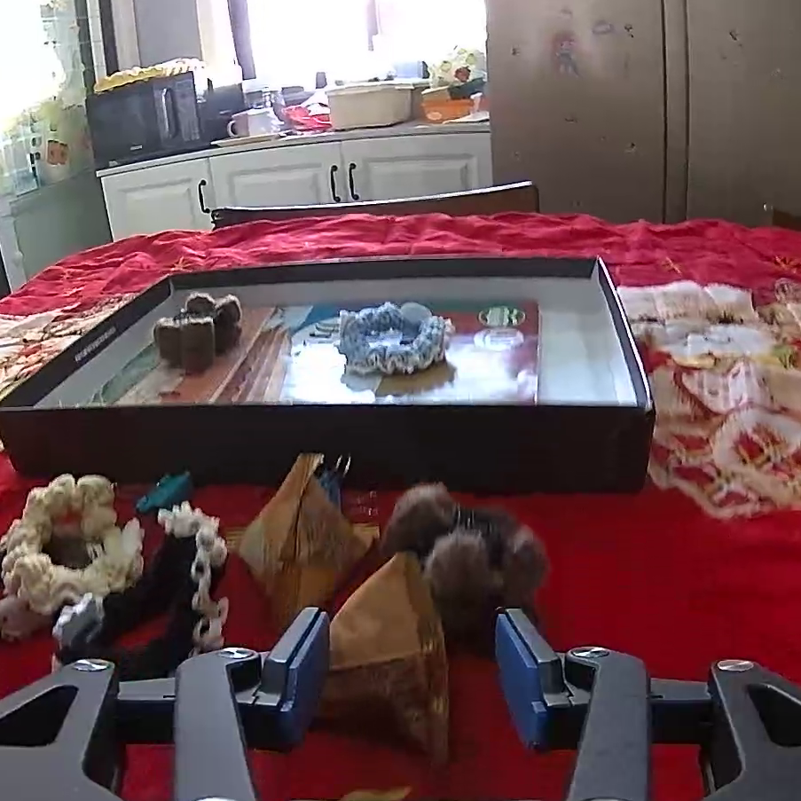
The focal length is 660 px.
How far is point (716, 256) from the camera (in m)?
0.533
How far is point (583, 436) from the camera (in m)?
0.250
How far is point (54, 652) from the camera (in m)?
0.200
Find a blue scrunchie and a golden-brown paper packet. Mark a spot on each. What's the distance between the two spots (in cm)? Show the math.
Blue scrunchie: at (386, 338), depth ≈ 38.1 cm
Golden-brown paper packet: at (386, 687), depth ≈ 16.3 cm
Offset across the image ≈ 13.1 cm
Depth offset = 38.1 − 16.3 = 21.8 cm
Distance = √(offset across the image² + depth offset²) = √(13.1² + 21.8²) = 25.4 cm
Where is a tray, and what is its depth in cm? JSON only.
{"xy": [248, 411], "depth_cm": 26.7}
